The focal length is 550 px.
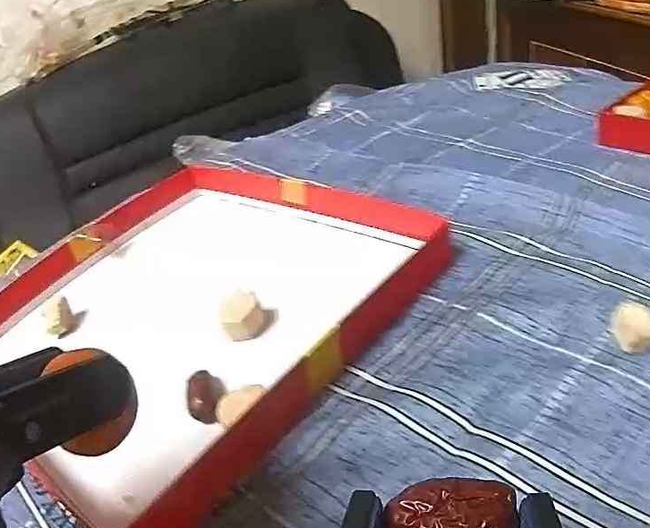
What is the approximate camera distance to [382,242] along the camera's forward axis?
1.208 ft

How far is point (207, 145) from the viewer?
42.72 inches

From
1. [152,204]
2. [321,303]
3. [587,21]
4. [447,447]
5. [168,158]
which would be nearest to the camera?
[447,447]

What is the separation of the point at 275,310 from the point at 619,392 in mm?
196

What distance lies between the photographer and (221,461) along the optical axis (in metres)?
0.22

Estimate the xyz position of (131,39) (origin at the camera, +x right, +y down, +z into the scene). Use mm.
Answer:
(-507, -578, 1259)

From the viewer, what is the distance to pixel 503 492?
108mm

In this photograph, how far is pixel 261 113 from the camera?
4.342 feet

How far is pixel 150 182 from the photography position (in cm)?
121.5

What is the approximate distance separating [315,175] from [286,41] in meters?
0.97

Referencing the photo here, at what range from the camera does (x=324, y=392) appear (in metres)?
0.27

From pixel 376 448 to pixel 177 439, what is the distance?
3.88 inches

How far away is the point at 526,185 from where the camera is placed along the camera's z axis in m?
0.39

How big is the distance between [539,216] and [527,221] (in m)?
0.01

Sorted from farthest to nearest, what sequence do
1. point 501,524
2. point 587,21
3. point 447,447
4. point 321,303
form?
point 587,21 → point 321,303 → point 447,447 → point 501,524

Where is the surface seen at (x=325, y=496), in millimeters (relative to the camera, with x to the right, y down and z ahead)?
(-2, 95, 214)

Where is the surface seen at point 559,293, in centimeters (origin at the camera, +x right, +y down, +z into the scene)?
(13.5, 1.4, 29.9)

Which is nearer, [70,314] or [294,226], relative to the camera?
[70,314]

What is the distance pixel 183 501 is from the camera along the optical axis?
205 mm

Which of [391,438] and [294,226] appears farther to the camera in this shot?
[294,226]

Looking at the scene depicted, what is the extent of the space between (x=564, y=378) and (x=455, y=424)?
0.06m

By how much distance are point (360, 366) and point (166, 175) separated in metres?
1.05

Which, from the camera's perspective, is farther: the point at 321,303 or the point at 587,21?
the point at 587,21
